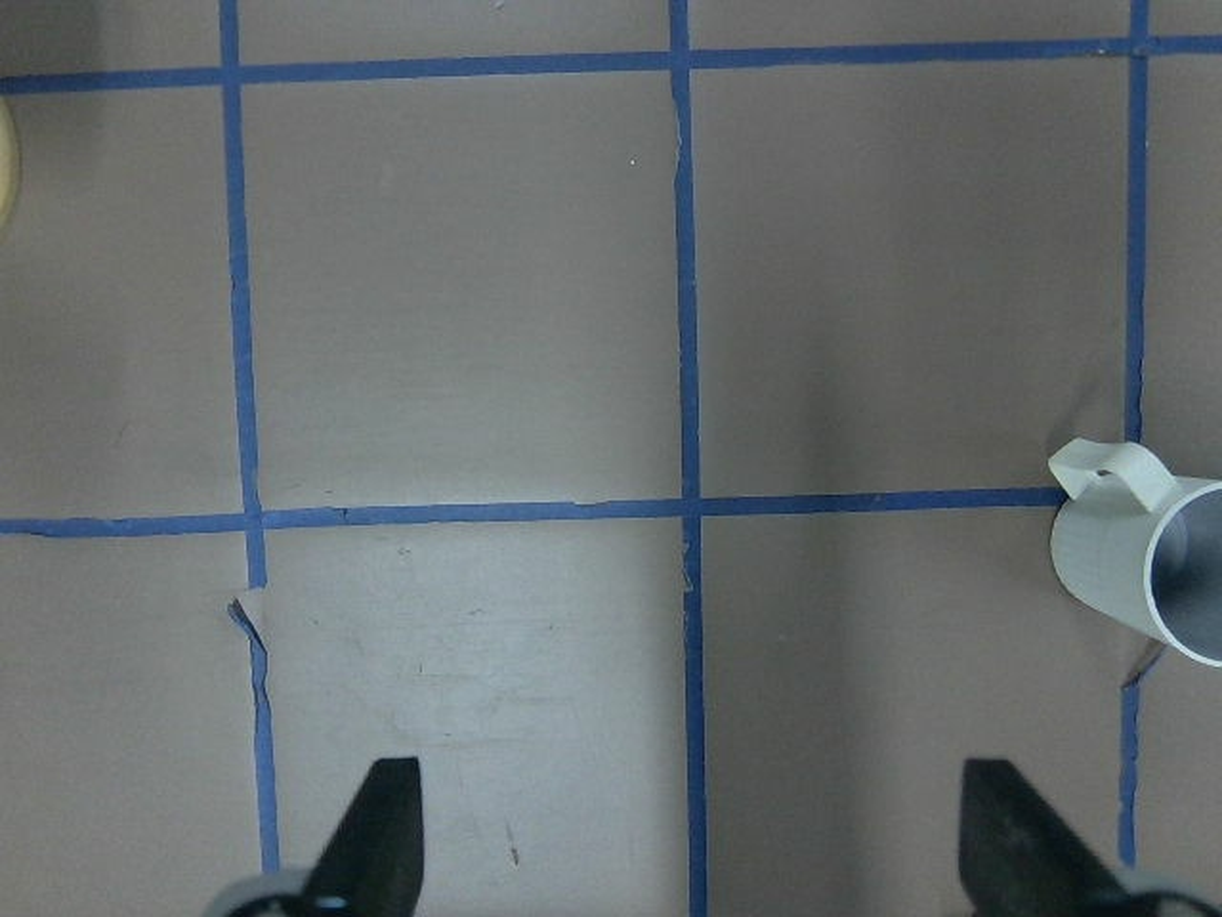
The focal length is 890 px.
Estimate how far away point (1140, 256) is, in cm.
47.3
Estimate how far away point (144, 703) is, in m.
0.492
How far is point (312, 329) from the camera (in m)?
0.478
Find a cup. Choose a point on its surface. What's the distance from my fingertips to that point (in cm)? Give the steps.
Where the fingertips would meet: at (684, 779), depth ≈ 16.0 cm
Cup: at (1146, 564), depth ≈ 38.9 cm
Ahead = object depth − fingertip depth = 38.9 − 16.0 = 22.9 cm
Right of the fingertips ≈ 22.1 cm
Down from the fingertips ≈ -1.2 cm
Total distance = √(ahead² + right² + down²) = √(22.9² + 22.1² + (-1.2)²) = 31.8 cm
